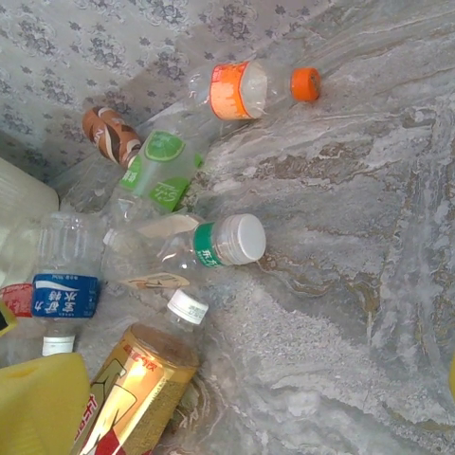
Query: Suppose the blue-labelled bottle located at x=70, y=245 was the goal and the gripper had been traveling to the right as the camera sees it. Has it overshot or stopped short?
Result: Overshot
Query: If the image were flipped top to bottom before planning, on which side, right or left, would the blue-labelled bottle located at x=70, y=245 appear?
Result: Left
